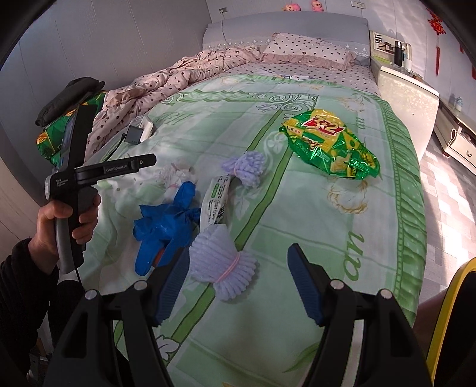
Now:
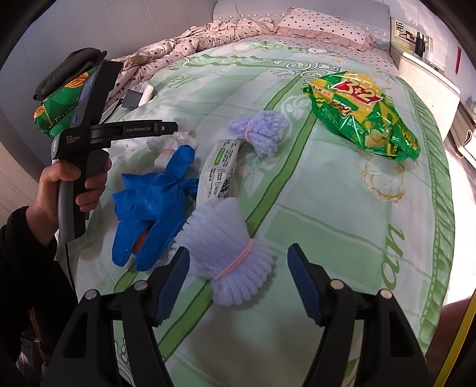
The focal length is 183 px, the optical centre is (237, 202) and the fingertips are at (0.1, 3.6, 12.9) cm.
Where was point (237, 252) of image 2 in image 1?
[229, 263]
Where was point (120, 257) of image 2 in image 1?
[142, 268]
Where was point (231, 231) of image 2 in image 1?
[224, 248]
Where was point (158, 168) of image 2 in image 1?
[167, 200]
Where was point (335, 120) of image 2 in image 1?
[307, 152]
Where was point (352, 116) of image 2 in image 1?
[319, 148]
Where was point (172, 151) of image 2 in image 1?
[177, 186]
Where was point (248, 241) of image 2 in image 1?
[236, 254]
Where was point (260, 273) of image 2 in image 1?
[246, 276]
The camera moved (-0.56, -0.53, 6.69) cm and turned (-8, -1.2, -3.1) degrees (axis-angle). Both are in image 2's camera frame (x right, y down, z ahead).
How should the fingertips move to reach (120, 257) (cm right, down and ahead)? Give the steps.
In image 1: (142, 268)
Lens distortion: too large to triangulate
Depth ≈ 15.1 cm
Right of the camera ≈ -11.9 cm
Down from the camera ≈ 5.5 cm
From the fingertips = (right, down, depth) - fingertips = (-11.9, 5.5, 15.1) - (0.1, 3.6, 12.9) = (-12.0, 1.9, 2.2) cm
Would the fingertips close on that exact spot? no
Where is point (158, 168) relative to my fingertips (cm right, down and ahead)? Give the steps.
In image 1: (167, 200)
Lens distortion: too large to triangulate
Depth ≈ 22.7 cm
Right of the camera ≈ -10.7 cm
Down from the camera ≈ -4.7 cm
From the fingertips = (right, down, depth) - fingertips = (-10.7, -4.7, 22.7) - (0.1, 3.6, 12.9) = (-10.8, -8.3, 9.8) cm
Would the fingertips close on that exact spot? no
